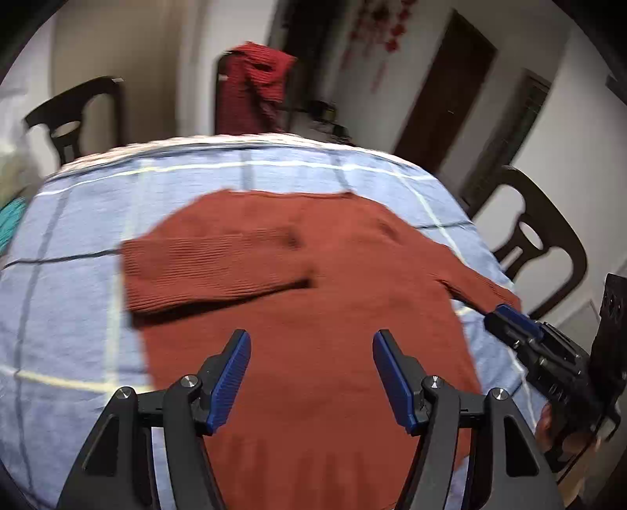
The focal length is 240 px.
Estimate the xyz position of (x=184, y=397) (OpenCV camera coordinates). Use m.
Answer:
(-0.042, 0.043, 0.064)

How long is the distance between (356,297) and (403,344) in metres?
0.07

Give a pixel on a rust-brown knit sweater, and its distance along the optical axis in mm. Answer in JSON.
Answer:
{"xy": [314, 274], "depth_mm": 247}

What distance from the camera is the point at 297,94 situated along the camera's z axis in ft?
9.54

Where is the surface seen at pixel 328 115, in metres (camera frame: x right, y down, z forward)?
(0.239, -1.957, 2.627)

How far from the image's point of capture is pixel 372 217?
1.079ft

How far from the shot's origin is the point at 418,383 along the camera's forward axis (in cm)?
7.4

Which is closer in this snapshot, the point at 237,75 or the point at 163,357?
the point at 163,357

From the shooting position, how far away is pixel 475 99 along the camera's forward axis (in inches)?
67.31

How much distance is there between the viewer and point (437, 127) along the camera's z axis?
2044 millimetres

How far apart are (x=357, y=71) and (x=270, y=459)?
3.20 metres

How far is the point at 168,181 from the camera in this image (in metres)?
0.28

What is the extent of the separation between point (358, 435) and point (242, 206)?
27.0 centimetres

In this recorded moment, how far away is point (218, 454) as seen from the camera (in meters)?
0.12

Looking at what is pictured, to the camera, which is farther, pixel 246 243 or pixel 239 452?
pixel 246 243

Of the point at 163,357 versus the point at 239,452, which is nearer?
the point at 239,452

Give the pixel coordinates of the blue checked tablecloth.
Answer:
(78,314)

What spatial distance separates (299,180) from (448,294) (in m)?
0.26

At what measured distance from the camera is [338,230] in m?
0.30
